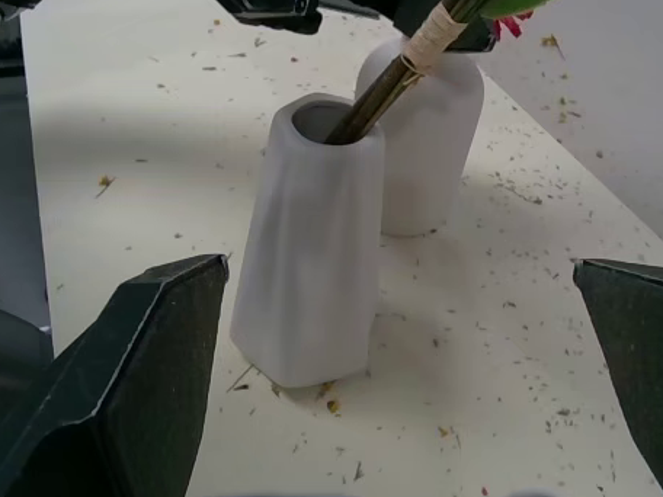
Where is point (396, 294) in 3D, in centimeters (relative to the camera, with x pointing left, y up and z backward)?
(-3.7, -2.6, -32.8)

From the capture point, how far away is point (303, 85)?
0.473m

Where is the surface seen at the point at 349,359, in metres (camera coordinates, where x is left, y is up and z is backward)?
(-0.009, -0.052, -0.272)

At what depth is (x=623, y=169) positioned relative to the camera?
42.9 cm

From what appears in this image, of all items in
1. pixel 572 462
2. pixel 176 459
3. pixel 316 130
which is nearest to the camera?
pixel 176 459

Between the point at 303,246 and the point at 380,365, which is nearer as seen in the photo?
the point at 303,246

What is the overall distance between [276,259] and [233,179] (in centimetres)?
16.9

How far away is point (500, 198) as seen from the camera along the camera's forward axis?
0.394m

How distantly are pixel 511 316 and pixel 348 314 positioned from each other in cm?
12.1

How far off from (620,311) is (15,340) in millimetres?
521

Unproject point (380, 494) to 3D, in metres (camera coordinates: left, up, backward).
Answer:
(-0.021, -0.106, -0.252)

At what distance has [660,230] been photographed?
15.16 inches

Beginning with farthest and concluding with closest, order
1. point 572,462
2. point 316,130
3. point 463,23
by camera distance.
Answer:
point 572,462 → point 316,130 → point 463,23

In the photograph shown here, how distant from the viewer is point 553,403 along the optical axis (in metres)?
0.287

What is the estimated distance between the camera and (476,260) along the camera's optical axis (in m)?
0.352

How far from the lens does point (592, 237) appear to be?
1.225 ft

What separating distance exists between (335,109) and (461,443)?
16.4 cm

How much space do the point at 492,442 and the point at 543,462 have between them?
24 millimetres

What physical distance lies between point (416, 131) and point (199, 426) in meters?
0.239

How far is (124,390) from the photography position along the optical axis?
0.063 m

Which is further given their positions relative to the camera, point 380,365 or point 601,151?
point 601,151

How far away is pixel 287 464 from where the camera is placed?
0.848 feet
